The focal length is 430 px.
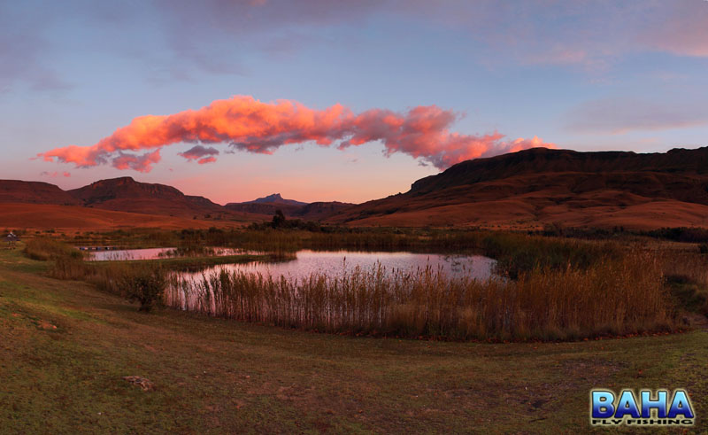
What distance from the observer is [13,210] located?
261 feet

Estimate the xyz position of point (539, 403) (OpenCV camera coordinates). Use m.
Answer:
(2.65, 2.66, 6.11)

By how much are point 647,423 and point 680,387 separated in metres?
1.39

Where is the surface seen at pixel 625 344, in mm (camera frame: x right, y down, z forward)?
(6461, 3014, 10172)

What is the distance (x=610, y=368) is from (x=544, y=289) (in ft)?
19.3

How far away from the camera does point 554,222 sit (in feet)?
235

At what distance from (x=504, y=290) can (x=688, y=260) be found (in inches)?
486

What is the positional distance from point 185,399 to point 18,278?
1224 cm

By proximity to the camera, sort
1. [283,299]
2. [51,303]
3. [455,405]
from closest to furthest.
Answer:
[455,405] < [51,303] < [283,299]

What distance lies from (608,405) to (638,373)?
165cm

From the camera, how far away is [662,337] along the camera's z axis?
35.4 ft

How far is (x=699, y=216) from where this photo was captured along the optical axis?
204 ft

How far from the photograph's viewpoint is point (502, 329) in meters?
12.3

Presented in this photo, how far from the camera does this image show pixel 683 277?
58.6ft

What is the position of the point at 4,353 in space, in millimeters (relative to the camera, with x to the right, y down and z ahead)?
(-5093, 1975, 6230)

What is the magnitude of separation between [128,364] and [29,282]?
10.4 metres

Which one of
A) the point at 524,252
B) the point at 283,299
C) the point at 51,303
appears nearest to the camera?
the point at 51,303

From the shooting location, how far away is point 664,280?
14.7m

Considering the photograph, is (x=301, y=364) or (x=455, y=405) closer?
(x=455, y=405)

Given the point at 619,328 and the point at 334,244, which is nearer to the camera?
the point at 619,328

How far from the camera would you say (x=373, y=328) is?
43.2 feet

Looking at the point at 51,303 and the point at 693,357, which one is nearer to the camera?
the point at 693,357

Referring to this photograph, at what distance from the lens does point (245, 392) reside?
662 cm
